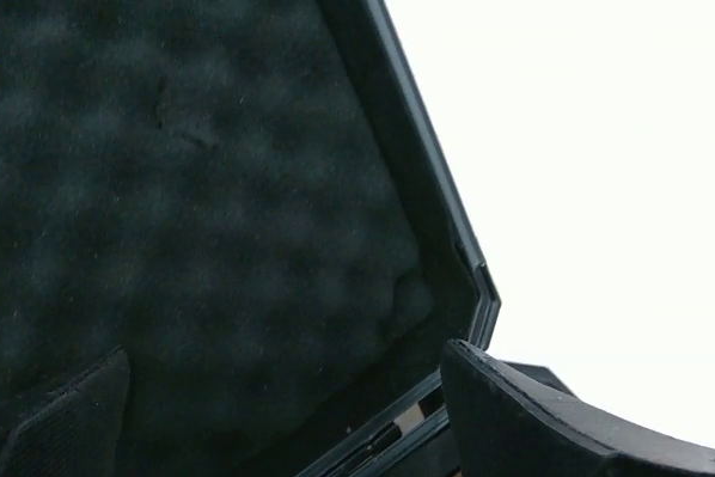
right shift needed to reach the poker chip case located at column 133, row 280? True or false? False.
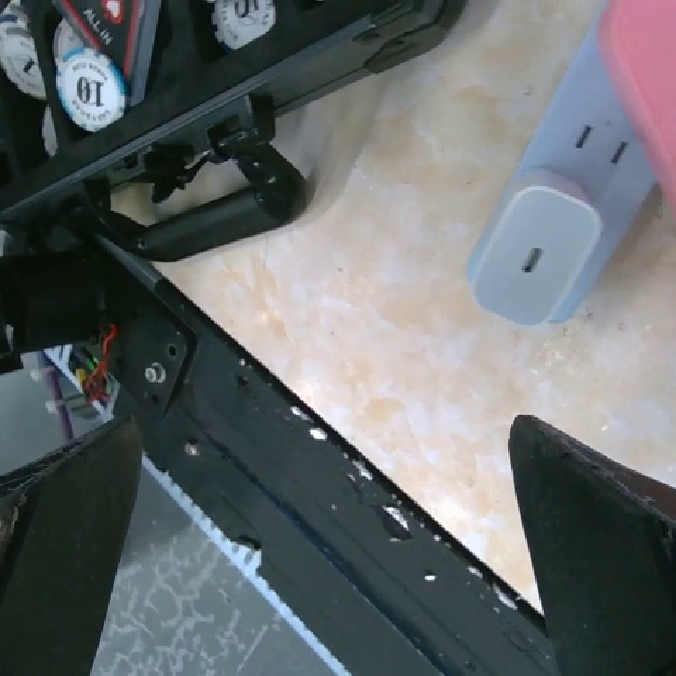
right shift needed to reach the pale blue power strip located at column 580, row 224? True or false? True.
